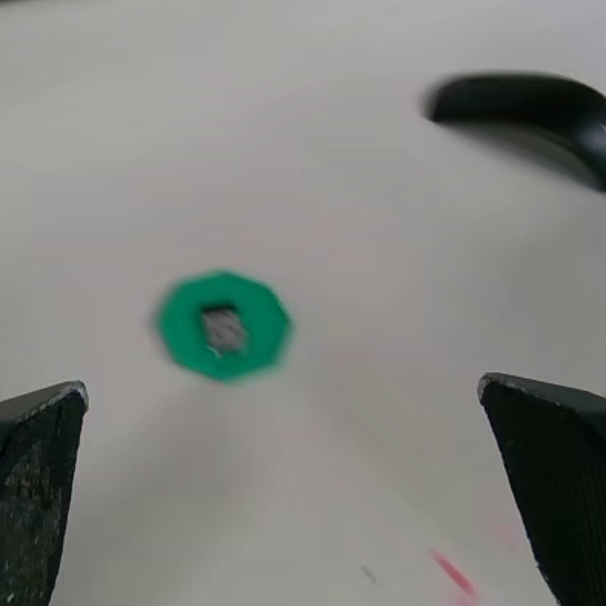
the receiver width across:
48mm.
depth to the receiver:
220mm.
